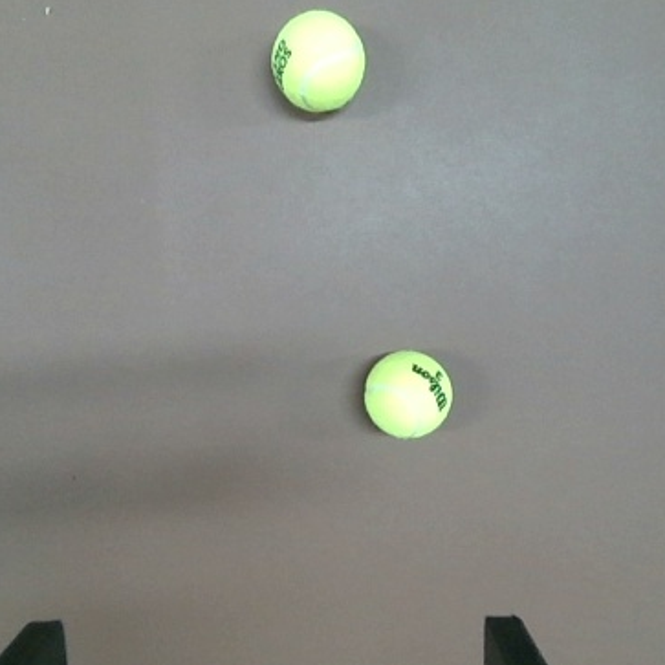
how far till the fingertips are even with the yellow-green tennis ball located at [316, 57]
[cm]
~35.3 cm.
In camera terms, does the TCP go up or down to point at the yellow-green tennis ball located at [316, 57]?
Up.
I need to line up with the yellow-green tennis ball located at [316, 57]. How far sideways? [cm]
Right by 0.9 cm.
